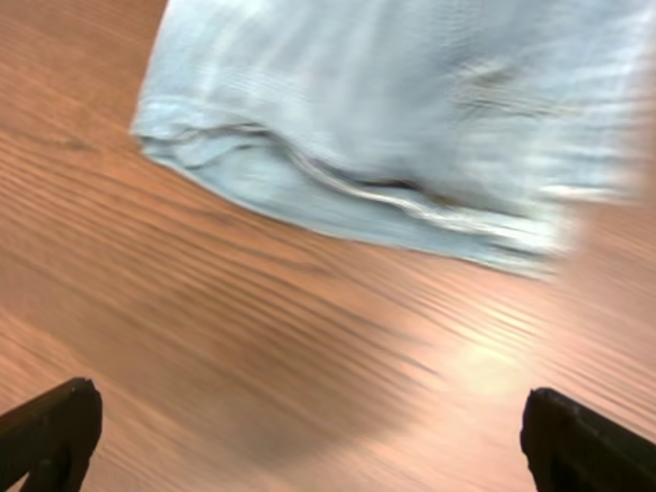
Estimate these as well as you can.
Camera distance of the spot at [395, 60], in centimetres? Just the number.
24.7
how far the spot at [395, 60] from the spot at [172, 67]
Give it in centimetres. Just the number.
12.2
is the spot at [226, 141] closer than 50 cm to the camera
Yes.
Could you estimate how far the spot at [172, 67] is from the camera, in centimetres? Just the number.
23.8
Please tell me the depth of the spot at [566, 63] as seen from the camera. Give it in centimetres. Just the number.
22.1
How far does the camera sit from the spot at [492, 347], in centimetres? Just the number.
26.4
